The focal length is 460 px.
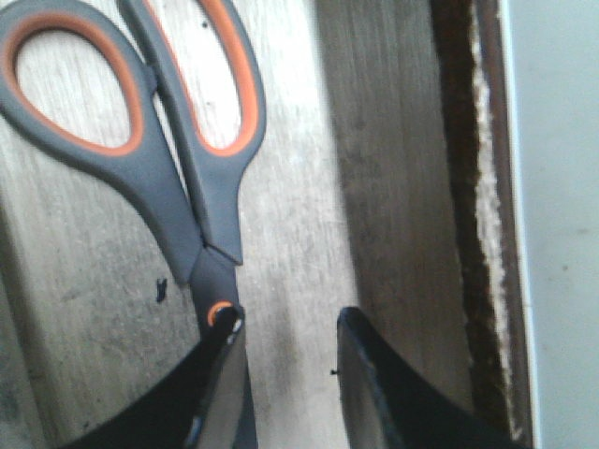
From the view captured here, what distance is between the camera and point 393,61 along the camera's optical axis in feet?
0.748

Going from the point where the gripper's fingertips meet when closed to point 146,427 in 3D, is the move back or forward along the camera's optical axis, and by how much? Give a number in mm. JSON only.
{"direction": "back", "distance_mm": 50}

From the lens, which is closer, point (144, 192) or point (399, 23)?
point (144, 192)

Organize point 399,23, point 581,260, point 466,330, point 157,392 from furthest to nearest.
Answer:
point 399,23 → point 466,330 → point 581,260 → point 157,392

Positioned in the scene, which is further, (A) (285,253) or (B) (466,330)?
(A) (285,253)

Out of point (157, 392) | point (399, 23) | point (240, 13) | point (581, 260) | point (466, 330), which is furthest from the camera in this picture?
point (399, 23)

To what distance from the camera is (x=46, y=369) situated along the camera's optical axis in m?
0.141

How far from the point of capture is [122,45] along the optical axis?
5.93 inches

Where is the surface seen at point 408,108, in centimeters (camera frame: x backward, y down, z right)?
(-23.3, -5.4, 5.4)

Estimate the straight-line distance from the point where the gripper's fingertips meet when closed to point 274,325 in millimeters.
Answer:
84

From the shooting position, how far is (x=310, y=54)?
204mm

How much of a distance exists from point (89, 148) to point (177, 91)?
0.037 meters

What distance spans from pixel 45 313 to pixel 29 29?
0.085 metres

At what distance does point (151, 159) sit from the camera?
0.513 ft

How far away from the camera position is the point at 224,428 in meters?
0.090

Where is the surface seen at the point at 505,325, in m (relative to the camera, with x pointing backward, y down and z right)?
(-0.125, 0.030, 0.055)

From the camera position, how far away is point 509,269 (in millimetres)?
123

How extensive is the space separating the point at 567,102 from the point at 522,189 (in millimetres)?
23

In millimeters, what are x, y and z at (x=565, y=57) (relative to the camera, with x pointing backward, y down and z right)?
(-106, -36, 60)

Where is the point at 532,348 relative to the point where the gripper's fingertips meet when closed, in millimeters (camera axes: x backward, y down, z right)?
(-8, 4, 61)

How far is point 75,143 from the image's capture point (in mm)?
142

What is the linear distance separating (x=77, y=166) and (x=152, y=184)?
0.076 feet

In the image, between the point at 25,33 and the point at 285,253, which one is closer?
the point at 25,33

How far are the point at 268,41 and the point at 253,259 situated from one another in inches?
3.60

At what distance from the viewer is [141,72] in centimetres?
15.5

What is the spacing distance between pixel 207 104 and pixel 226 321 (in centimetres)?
10.1

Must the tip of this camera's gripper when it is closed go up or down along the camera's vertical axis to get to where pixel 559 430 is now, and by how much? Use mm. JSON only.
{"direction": "down", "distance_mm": 27}
